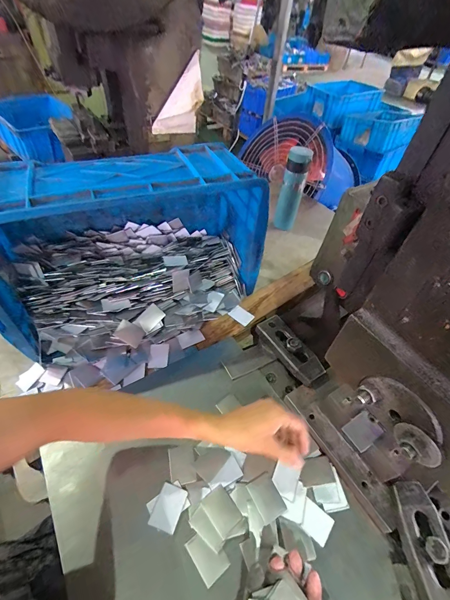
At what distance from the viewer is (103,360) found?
1.718ft

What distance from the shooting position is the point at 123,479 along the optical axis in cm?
39.7

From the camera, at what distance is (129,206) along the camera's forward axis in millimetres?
554

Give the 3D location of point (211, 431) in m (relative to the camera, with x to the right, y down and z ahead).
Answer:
(-0.017, 0.159, 0.350)

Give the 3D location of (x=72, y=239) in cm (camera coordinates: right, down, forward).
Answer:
(-28.6, -11.3, 54.3)

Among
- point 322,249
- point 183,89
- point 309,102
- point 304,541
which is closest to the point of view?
point 304,541

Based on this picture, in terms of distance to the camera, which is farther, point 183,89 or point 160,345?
point 183,89

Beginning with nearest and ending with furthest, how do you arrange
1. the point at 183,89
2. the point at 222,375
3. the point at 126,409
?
1. the point at 126,409
2. the point at 222,375
3. the point at 183,89

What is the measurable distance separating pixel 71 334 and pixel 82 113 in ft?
3.848

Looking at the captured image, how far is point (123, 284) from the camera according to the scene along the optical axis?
0.563 m

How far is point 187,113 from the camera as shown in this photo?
4.033ft

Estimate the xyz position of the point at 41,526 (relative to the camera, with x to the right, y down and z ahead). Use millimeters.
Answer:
(-320, 395, 506)

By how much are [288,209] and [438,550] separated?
2.531 feet

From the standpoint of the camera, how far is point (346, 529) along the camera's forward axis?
37.6 cm

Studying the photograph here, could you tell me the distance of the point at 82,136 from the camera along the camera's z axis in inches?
42.78

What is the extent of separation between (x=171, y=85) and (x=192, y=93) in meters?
0.091

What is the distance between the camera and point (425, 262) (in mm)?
205

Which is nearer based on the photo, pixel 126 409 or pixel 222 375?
pixel 126 409

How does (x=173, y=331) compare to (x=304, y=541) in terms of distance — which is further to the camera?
(x=173, y=331)

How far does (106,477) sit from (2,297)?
30.7cm

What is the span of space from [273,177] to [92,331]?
959 mm

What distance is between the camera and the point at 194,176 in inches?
22.07

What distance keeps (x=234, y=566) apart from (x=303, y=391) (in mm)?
240
